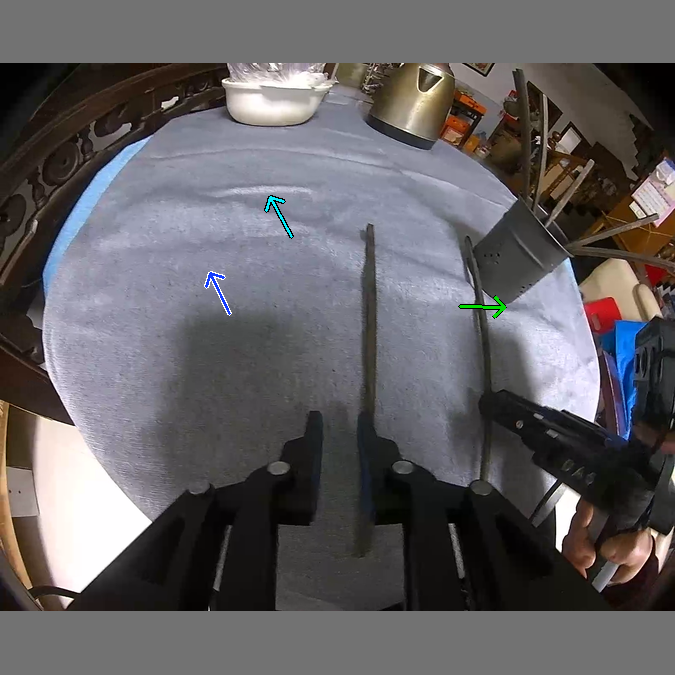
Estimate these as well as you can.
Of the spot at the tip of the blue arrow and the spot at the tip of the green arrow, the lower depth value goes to the spot at the tip of the blue arrow.
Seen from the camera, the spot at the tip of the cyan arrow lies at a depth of twenty centimetres.
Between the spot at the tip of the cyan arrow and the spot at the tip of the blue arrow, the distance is ten centimetres.
